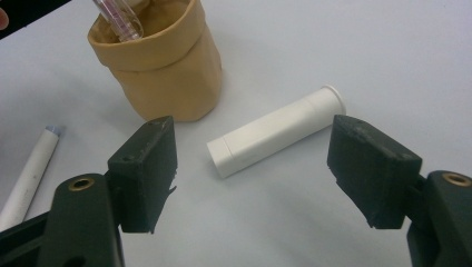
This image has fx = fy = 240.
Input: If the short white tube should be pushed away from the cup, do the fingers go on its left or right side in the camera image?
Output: left
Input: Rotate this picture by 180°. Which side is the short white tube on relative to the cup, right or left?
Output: left
